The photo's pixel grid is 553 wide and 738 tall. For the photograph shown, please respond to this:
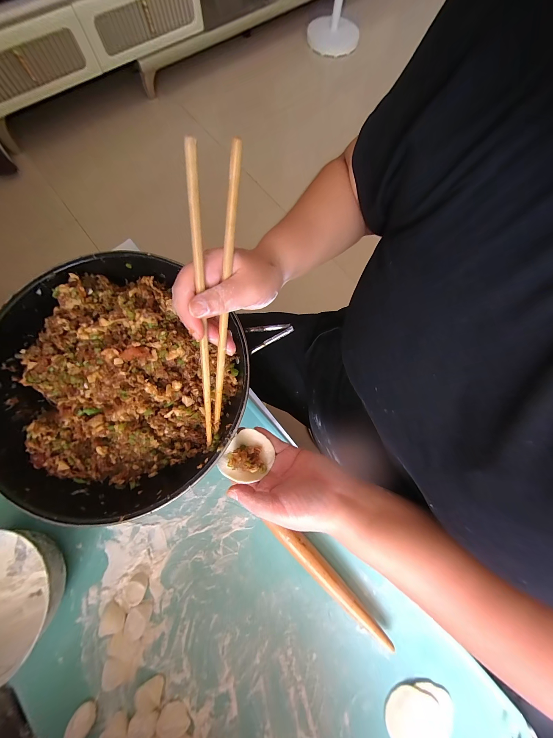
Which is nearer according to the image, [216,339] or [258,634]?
[216,339]

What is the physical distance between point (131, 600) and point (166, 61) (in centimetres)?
218.5

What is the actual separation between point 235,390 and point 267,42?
217.9 centimetres

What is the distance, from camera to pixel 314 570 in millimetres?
296

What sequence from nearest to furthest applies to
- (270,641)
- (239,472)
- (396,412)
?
(396,412)
(239,472)
(270,641)

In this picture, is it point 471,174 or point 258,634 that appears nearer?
point 471,174

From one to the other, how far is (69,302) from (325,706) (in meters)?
0.57

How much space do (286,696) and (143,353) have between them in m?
0.44

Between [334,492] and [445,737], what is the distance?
34.4 cm

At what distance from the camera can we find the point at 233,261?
0.20 metres

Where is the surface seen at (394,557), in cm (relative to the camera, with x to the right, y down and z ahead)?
(9.6, 15.3, 19.7)

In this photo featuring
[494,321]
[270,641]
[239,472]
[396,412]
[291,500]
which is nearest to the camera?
[494,321]

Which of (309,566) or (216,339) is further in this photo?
(309,566)

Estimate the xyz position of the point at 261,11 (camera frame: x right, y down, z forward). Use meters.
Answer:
(-0.081, -1.863, 1.263)

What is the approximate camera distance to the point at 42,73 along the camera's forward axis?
3.566 ft

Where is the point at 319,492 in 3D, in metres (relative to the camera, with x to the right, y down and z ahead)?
(0.038, 0.112, 0.218)

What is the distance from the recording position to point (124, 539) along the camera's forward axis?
322 mm

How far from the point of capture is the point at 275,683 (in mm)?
286

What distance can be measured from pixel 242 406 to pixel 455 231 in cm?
23.4

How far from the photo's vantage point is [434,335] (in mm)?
163

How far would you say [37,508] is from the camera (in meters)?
0.25

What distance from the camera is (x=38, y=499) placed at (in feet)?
0.86

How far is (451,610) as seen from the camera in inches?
7.17
